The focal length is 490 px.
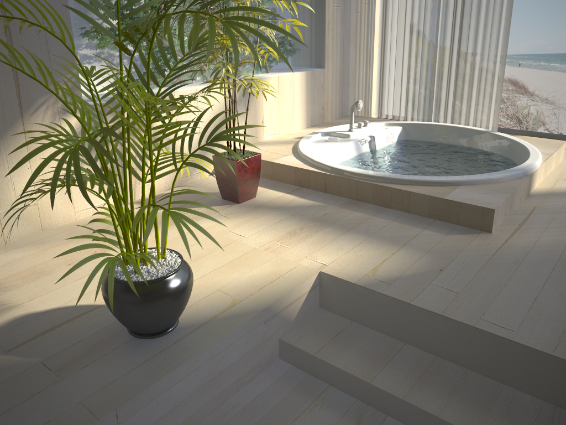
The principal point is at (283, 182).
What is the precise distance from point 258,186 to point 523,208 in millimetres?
1526

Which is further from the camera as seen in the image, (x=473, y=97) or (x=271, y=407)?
(x=473, y=97)

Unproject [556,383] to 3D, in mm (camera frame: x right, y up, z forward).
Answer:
(851, -624, 1524)

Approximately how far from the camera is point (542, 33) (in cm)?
1247

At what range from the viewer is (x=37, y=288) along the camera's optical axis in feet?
6.41

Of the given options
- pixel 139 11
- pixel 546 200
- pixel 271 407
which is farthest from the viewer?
pixel 546 200

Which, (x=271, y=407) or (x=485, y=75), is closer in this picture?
(x=271, y=407)

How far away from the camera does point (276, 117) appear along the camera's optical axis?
3.78 metres

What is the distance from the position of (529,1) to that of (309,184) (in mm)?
12027

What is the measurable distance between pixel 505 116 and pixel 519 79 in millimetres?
1012

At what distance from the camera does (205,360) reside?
1586mm

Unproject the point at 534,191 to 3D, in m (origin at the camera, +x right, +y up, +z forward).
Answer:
(1.49, -0.05, 2.90)

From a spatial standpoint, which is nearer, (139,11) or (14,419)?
(14,419)

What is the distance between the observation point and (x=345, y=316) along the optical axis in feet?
6.61

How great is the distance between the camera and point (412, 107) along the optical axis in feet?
15.4

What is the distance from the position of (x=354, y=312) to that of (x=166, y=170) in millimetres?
1595

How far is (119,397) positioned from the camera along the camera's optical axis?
1379 mm

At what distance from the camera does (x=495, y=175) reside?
270 centimetres

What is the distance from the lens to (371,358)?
1.77 metres

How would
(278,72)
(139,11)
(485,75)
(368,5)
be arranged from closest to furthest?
(139,11), (278,72), (485,75), (368,5)

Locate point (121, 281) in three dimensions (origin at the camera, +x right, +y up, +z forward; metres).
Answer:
(-0.51, -0.31, 1.53)

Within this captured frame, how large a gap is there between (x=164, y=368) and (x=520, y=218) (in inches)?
76.1

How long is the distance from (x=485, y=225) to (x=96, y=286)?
1.79 meters
